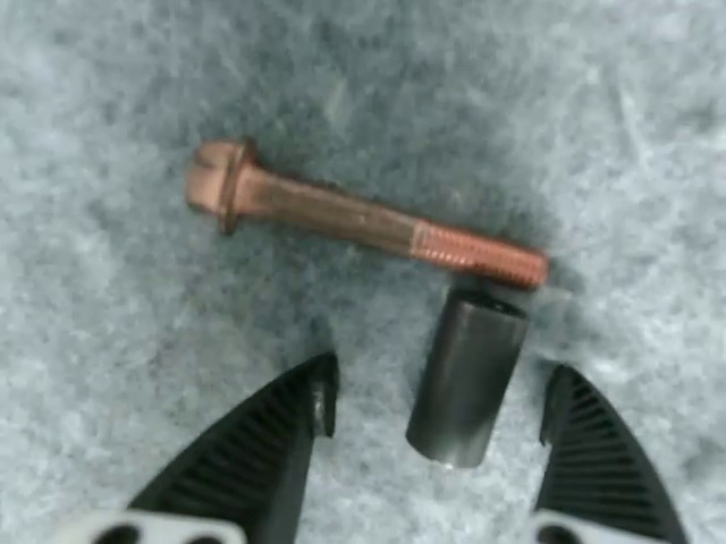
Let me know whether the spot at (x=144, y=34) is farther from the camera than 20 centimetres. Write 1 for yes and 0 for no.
0
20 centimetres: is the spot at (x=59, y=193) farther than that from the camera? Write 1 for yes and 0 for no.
0
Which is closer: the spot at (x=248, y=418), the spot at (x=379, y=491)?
The spot at (x=248, y=418).
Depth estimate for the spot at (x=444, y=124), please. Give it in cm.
10.8 centimetres.
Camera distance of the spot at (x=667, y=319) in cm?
11.4 centimetres.
